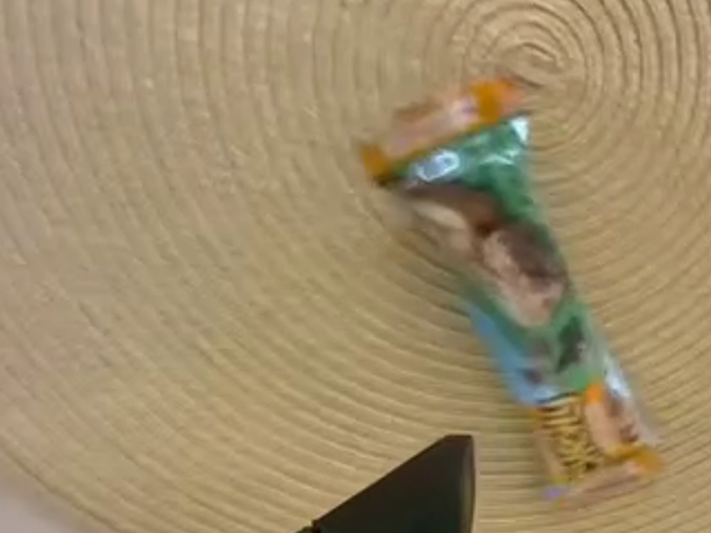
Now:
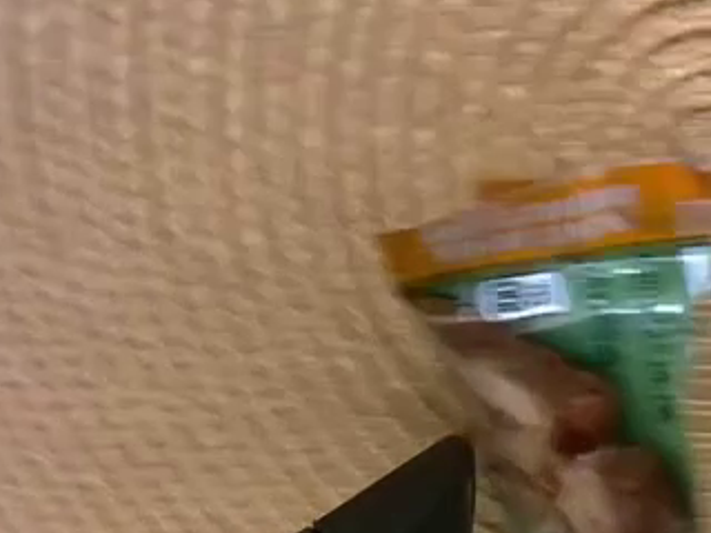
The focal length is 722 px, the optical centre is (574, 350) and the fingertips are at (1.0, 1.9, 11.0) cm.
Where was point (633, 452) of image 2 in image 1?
[515, 227]
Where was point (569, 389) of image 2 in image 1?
[475, 204]
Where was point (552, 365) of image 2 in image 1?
[461, 193]
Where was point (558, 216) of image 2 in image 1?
[441, 119]
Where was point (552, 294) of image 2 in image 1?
[451, 160]
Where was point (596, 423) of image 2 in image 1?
[493, 216]
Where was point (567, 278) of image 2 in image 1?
[455, 150]
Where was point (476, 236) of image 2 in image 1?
[404, 140]
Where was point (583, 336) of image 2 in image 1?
[473, 175]
